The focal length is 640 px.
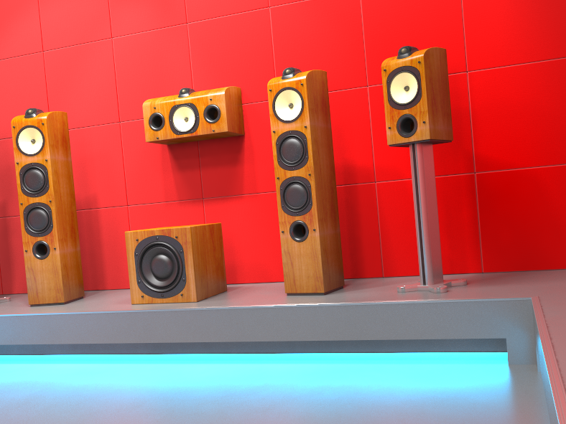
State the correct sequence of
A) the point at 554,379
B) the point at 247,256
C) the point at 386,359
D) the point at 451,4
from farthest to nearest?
the point at 247,256 → the point at 451,4 → the point at 386,359 → the point at 554,379

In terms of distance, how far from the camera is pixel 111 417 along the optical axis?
216 centimetres

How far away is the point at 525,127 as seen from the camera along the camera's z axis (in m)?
3.06

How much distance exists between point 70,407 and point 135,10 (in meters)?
2.37

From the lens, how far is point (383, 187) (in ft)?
10.8

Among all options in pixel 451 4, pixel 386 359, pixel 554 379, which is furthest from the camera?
pixel 451 4

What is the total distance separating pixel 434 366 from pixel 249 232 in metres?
1.44

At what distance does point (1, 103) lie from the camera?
4.10 metres

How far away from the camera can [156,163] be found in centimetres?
374

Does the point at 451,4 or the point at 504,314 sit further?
the point at 451,4

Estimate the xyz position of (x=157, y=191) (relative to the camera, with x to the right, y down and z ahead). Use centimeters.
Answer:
(-73, -12, 375)

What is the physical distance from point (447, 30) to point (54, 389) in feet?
8.06

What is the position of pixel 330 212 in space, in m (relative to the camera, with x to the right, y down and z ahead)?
(0.22, 0.00, 2.98)

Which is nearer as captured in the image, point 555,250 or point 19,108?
point 555,250

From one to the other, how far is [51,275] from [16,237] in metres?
0.91

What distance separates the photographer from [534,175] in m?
3.06

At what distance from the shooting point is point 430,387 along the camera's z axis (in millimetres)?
2175

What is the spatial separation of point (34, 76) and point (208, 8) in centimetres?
124

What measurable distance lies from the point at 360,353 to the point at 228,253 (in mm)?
1133

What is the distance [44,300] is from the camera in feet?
11.1

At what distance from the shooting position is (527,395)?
200cm

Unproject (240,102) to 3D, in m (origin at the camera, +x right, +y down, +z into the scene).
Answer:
(-0.23, -0.61, 3.53)

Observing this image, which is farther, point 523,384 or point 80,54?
point 80,54
